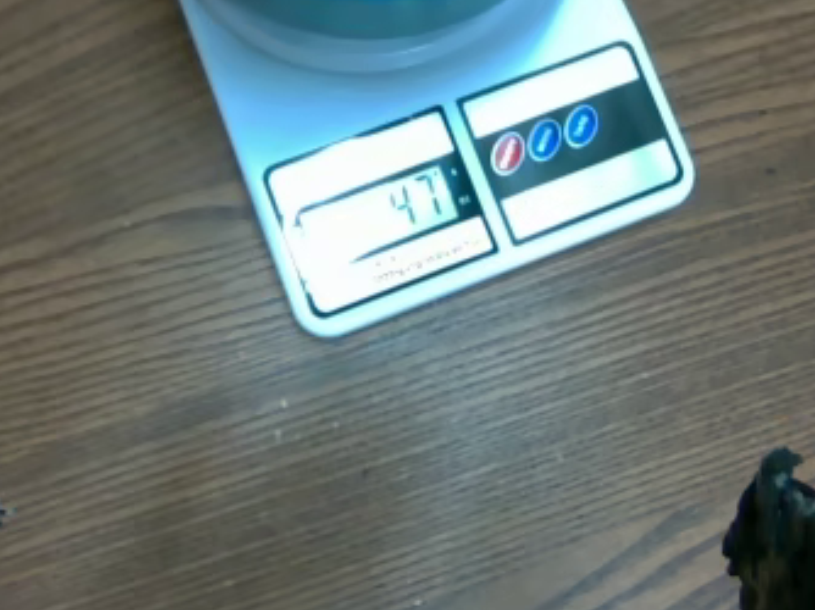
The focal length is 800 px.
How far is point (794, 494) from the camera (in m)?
0.09
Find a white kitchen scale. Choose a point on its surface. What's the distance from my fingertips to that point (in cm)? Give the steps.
Where the fingertips would meet: pixel (363, 511), depth ~ 9.5 cm
White kitchen scale: pixel (447, 152), depth ~ 28.0 cm
Forward = object depth - fingertip depth = 28.0 - 9.5 = 18.5 cm
Right of the fingertips ~ 2.8 cm
Down from the fingertips ~ -6.1 cm
Distance = sqrt(forward**2 + right**2 + down**2) = sqrt(18.5**2 + 2.8**2 + (-6.1)**2) = 19.7 cm
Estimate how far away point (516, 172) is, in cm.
28.0
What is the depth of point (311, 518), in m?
0.27
